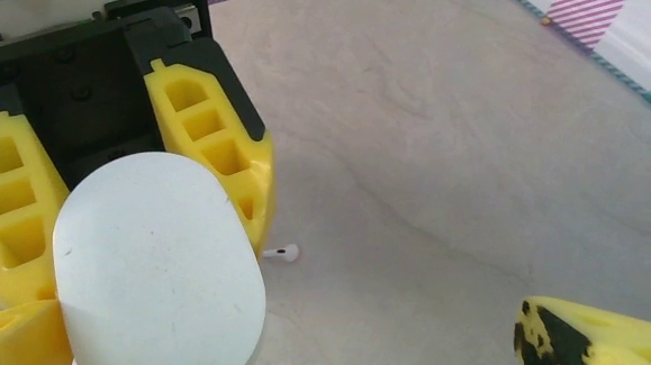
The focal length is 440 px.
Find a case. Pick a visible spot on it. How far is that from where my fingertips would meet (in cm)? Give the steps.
Where the fingertips would meet: at (294, 322), depth: about 9.3 cm
Case: at (156, 279), depth: about 8.9 cm
Forward = object depth - fingertip depth = 8.9 - 9.3 = -0.4 cm
Right of the fingertips: about -2.8 cm
Down from the fingertips: about -1.0 cm
Straight-line distance = sqrt(forward^2 + right^2 + down^2) = sqrt((-0.4)^2 + (-2.8)^2 + (-1.0)^2) = 3.0 cm
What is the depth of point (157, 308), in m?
0.086
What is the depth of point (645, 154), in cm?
46.1
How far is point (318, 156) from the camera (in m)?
0.471
